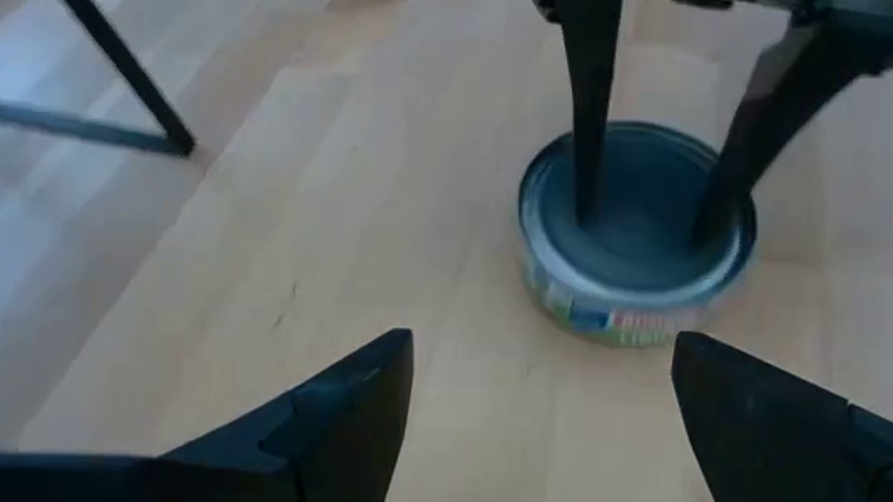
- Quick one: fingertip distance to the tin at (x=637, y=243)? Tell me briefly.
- From the end effector fingertips to the tin at (x=637, y=243) it is 10.6 centimeters.
